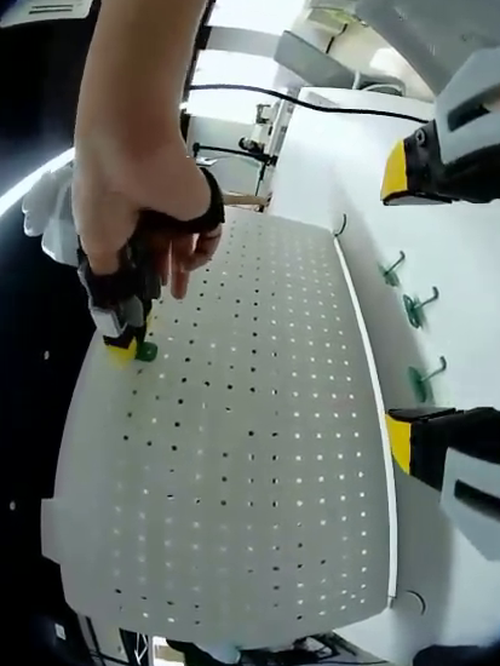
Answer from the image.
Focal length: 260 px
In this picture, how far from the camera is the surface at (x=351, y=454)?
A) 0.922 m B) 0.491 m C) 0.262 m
C) 0.262 m
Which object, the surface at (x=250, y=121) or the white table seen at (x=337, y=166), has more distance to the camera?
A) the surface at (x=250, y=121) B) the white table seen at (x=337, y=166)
A) the surface at (x=250, y=121)
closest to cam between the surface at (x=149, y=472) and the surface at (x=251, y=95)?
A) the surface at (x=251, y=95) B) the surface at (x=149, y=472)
B) the surface at (x=149, y=472)
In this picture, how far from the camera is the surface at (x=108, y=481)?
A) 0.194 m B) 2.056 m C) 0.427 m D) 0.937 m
A) 0.194 m
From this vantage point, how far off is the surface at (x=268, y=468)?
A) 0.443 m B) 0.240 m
B) 0.240 m
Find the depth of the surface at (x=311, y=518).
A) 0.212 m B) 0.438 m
A) 0.212 m
